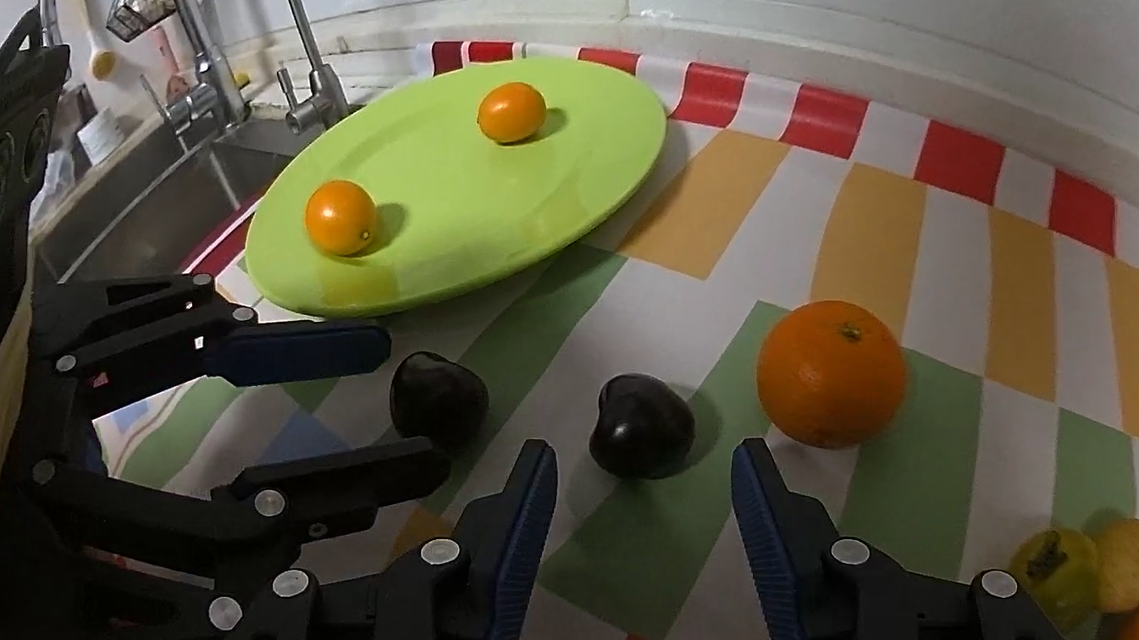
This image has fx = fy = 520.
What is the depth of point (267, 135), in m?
0.395
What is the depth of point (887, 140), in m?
0.235
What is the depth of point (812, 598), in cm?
6.9
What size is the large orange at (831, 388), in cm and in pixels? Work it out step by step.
True size: about 3.9 cm
Endpoints: (831, 300), (831, 449)
Size in pixels = 449 - 300 = 149 px
